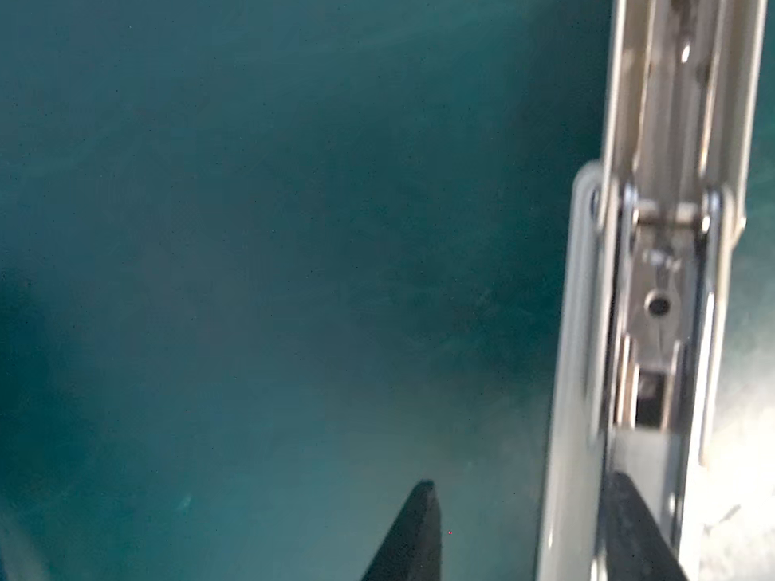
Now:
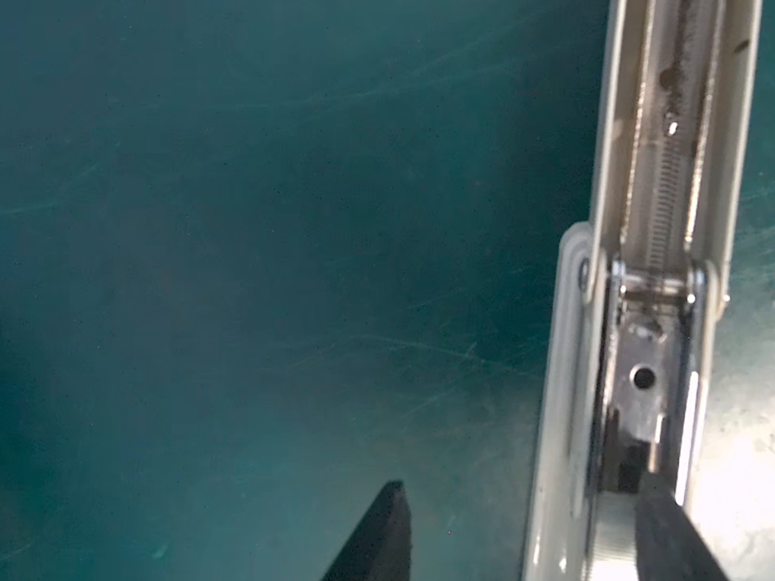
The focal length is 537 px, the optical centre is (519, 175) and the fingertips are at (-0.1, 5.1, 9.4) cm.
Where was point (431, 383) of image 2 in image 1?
[446, 329]
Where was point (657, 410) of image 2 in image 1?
[673, 339]
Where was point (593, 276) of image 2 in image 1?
[605, 204]
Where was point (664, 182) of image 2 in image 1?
[676, 109]
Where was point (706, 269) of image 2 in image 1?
[722, 193]
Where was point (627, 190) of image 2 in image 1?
[638, 119]
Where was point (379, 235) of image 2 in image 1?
[391, 181]
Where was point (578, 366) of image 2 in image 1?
[592, 297]
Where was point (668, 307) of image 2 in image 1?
[683, 233]
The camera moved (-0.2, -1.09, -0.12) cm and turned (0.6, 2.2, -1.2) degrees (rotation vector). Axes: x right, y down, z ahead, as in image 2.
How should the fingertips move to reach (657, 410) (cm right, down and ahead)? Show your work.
Match in image 1: (673, 339)
Lens distortion: small
Without the rotation = (673, 339) rotated by (-0.6, -2.2, 1.2) degrees = (648, 346)
Parallax in y = 346 - 410 = -64 px
Pixels from centre = 346 - 175 = 171 px
Depth = (focal length * move down - pixels from centre * move ahead) / parallax = (537 * (-1.09) - 171 * (-0.12)) / (-64) = (-585.33 - (-20.52)) / (-64) = -564.81 / (-64) = 8.8 cm
Right of the camera ≈ 2.3 cm
Down from the camera ≈ 3.6 cm
From the fingertips = (right, down, depth) - fingertips = (2.3, 3.6, 8.8) - (-0.1, 5.1, 9.4) = (2.4, -1.5, -0.6) cm
Between the fingers? maybe
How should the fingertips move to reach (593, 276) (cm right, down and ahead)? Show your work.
Match in image 1: (605, 204)
Lens distortion: small
Without the rotation = (605, 204) rotated by (-0.6, -2.2, 1.2) degrees = (583, 211)
Parallax in y = 211 - 276 = -65 px
Pixels from centre = 211 - 175 = 36 px
Depth = (focal length * move down - pixels from centre * move ahead) / parallax = (537 * (-1.09) - 36 * (-0.12)) / (-65) = (-585.33 - (-4.32)) / (-65) = -581.01 / (-65) = 8.9 cm
Right of the camera = (x - centre x) * depth / focal length = (593 - 519) * 8.9 / 537 = 1.2 cm
Down from the camera = (y - centre y) * depth / focal length = (276 - 175) * 8.9 / 537 = 1.7 cm
From the fingertips = (right, down, depth) - fingertips = (1.2, 1.7, 8.9) - (-0.1, 5.1, 9.4) = (1.3, -3.4, -0.5) cm
Between the fingers? no
